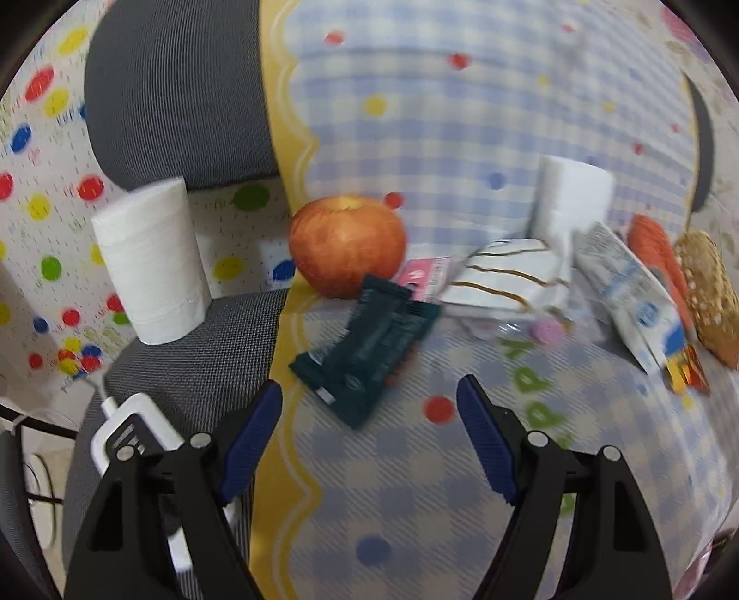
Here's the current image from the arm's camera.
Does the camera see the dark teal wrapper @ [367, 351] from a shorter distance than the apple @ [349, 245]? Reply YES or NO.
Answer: YES
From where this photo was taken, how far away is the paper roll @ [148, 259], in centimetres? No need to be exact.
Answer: 13 centimeters
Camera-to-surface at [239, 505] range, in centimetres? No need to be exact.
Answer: 10 centimeters
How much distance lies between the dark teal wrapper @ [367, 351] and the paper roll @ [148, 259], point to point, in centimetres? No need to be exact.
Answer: 14 centimeters
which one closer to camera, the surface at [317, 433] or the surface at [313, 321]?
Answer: the surface at [317, 433]
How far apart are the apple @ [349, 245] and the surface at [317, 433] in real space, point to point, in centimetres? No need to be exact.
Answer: 11 centimeters
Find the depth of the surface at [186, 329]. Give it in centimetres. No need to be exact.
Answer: 18 centimeters
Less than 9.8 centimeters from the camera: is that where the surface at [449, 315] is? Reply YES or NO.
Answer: NO
